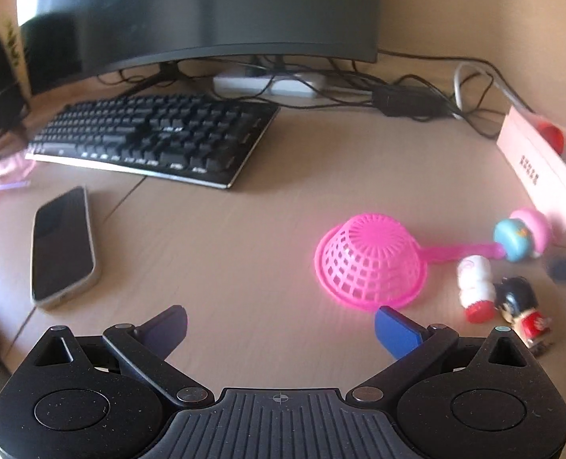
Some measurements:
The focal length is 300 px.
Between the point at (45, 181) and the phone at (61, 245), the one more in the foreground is the phone at (61, 245).
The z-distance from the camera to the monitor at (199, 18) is 316mm.
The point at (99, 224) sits 247mm from the camera.
